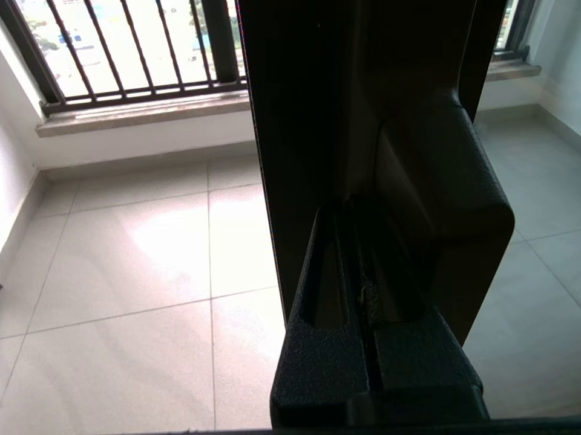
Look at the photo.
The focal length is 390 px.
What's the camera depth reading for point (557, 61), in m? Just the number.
1.96
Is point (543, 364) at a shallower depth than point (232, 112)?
yes
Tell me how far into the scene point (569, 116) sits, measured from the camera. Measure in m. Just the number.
1.94
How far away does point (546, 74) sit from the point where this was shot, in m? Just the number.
2.03
